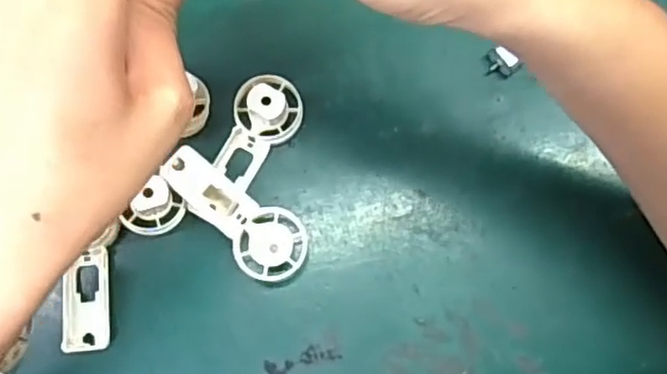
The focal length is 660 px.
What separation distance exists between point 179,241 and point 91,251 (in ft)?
0.16

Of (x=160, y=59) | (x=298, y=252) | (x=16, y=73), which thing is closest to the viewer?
(x=16, y=73)

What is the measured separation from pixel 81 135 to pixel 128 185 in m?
0.03

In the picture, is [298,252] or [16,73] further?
[298,252]

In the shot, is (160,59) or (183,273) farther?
(183,273)

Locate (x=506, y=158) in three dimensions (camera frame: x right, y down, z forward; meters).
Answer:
(0.104, -0.017, 0.395)

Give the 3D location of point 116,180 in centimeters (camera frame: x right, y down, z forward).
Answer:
(-7.1, -0.2, 21.6)

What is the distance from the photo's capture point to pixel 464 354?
1.236 feet

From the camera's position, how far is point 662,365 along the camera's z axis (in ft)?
1.22

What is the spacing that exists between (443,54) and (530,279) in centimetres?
14.6

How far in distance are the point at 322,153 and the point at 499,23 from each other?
0.599ft

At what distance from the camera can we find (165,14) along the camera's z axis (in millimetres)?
238

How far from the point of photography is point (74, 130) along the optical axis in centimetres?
20.0

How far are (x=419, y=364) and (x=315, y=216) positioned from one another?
103mm

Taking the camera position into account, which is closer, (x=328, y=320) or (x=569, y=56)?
(x=569, y=56)

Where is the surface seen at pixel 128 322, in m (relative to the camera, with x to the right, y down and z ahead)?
(-0.117, 0.077, 0.377)

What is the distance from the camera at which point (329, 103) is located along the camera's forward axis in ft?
1.32

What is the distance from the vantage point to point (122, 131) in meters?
0.21

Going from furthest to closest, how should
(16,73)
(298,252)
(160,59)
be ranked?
(298,252) > (160,59) > (16,73)

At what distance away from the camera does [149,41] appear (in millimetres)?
231

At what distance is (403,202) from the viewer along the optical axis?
0.39 metres

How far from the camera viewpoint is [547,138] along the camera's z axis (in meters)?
0.40

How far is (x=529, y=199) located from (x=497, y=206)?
0.063 ft
